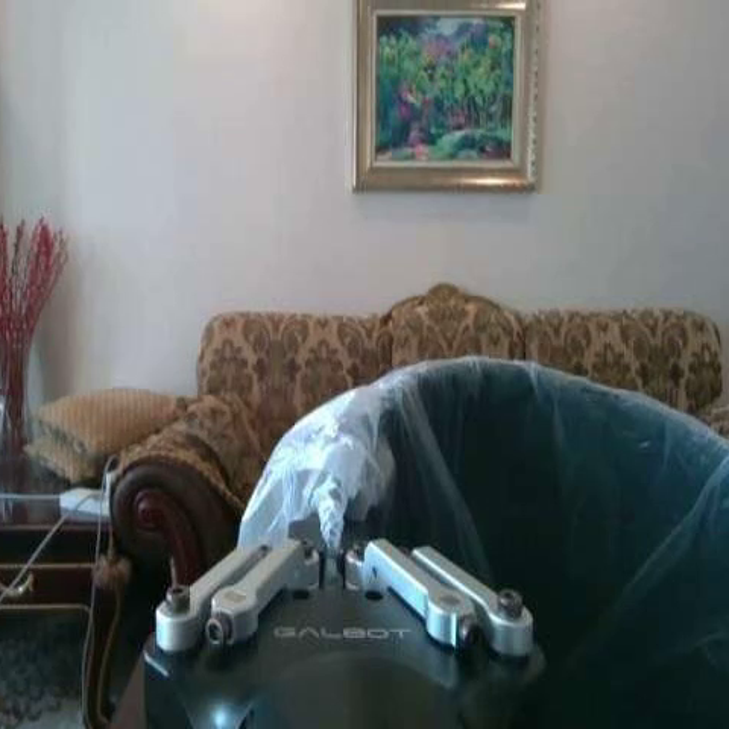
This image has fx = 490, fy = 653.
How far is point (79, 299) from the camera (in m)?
2.219
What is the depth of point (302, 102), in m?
2.192
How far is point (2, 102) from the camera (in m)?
2.200
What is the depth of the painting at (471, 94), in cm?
215.8
